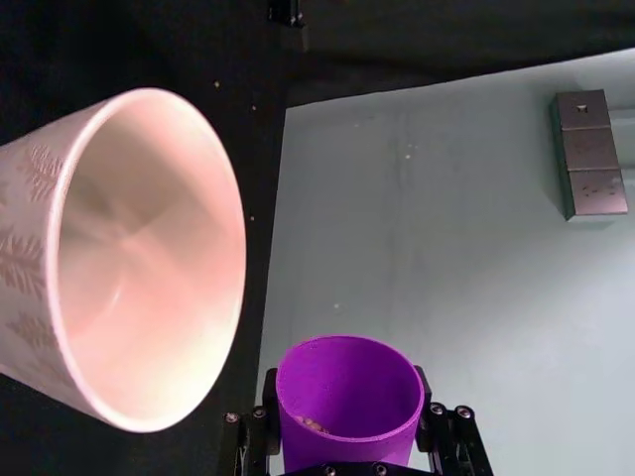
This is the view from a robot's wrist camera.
### The spot at (74, 163) is how far from the spot at (282, 336), in mm? No need to be exact.
697 mm

### Check if the spot at (204, 50) is closer to camera than the spot at (282, 336). (yes/no)
yes

### Give the depth of the spot at (539, 156) relative to the camera. In mm, please. No need to be exact.
788 mm

### The spot at (74, 163) and the spot at (49, 43): how much farther off is the second one, in mm? No need to be exact.
88 mm

### Estimate the camera's range to the spot at (189, 227). In mm, please. No need to be exact.
220 mm

